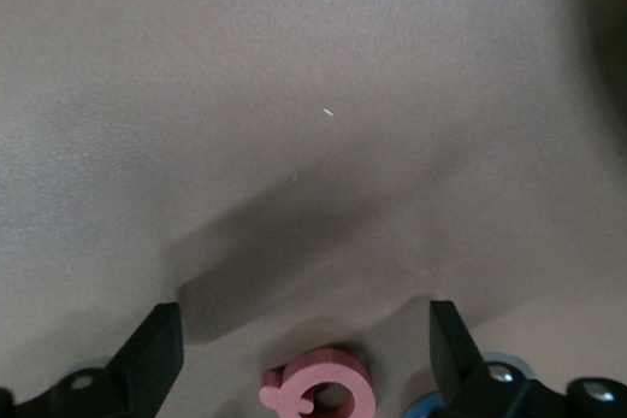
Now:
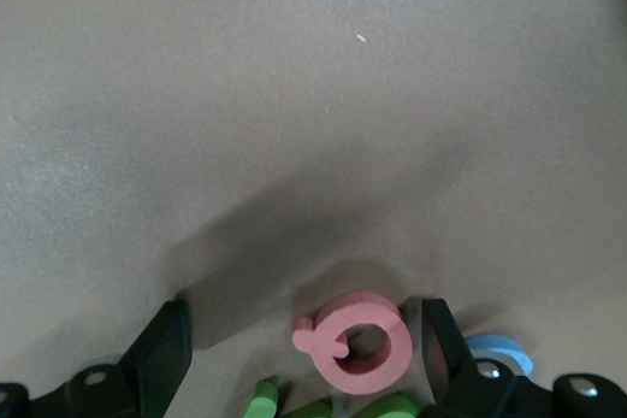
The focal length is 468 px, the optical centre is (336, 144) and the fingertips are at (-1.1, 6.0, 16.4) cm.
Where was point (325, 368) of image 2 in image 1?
out of view
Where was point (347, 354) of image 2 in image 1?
[312, 410]
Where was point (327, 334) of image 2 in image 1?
[293, 391]
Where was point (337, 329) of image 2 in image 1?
[302, 386]
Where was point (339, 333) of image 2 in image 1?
[305, 390]
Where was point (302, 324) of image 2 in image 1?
[270, 381]
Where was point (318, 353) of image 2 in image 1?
[284, 409]
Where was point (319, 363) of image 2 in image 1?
out of view
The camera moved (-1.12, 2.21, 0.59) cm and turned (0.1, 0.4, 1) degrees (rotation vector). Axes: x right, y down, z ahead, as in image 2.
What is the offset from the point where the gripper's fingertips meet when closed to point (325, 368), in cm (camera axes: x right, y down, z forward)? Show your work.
Same point in image 1: out of view, so can't triangulate
Estimated depth ≈ 14.9 cm
Right of the camera = (x − centre x) × depth / focal length = (325 − 336) × 14.9 / 468 = -0.4 cm
Down from the camera = (y − centre y) × depth / focal length = (368 − 144) × 14.9 / 468 = 7.1 cm
From the fingertips = (right, down, depth) − fingertips = (-0.4, 7.1, 14.9) − (-1.1, 6.0, 16.4) = (0.7, 1.1, -1.5) cm
Between the fingers? maybe
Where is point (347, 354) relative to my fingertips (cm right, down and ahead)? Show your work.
Same point in image 1: (312, 410)
Lens distortion: small
Without the rotation = (312, 410) rotated by (-0.1, -0.4, -1) degrees = (313, 412)
Shift in y = 412 − 354 = 58 px
Pixels from centre = 412 − 144 = 268 px
Depth = (focal length × move down − pixels from centre × move ahead) / shift = (468 × 2.21 − 268 × 0.59) / 58 = (1034.28 − 158.12) / 58 = 876.16 / 58 = 15.1 cm
Right of the camera = (x − centre x) × depth / focal length = (347 − 336) × 15.1 / 468 = 0.4 cm
Down from the camera = (y − centre y) × depth / focal length = (354 − 144) × 15.1 / 468 = 6.8 cm
From the fingertips = (right, down, depth) − fingertips = (0.4, 6.8, 15.1) − (-1.1, 6.0, 16.4) = (1.5, 0.8, -1.3) cm
Between the fingers? yes
